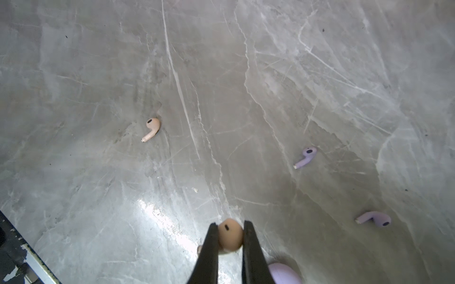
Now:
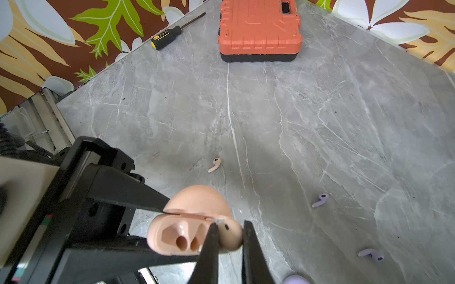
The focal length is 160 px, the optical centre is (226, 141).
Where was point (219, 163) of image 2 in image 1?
[158, 127]
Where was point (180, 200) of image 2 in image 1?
moved
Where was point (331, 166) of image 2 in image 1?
[319, 108]
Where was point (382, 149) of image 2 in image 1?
[386, 76]
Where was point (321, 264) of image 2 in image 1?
[309, 241]
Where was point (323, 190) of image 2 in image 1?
[308, 144]
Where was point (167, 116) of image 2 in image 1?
[72, 66]
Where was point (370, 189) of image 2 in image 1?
[370, 133]
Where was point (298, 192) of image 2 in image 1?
[274, 150]
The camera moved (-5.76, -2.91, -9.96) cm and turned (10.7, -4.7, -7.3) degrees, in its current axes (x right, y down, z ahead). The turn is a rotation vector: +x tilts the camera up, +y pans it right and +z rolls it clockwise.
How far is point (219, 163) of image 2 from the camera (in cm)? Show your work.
Same point in image 1: (158, 127)
Lens distortion: small
Without the rotation = (158, 127) rotated by (-10.7, 4.7, 7.3) degrees = (174, 149)
Shift in x = 174 - 219 = -45 px
Pixels from centre = 174 - 226 = -52 px
Depth = (focal length · move right - pixels from centre · move ahead) / shift = (160 · (-5.76) - (-52) · (-9.96)) / (-45) = (-921.6 - 517.92) / (-45) = -1439.52 / (-45) = 32.0 cm
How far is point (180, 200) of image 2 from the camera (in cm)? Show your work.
Same point in image 1: it moved, so can't triangulate
Estimated depth ≈ 10.0 cm
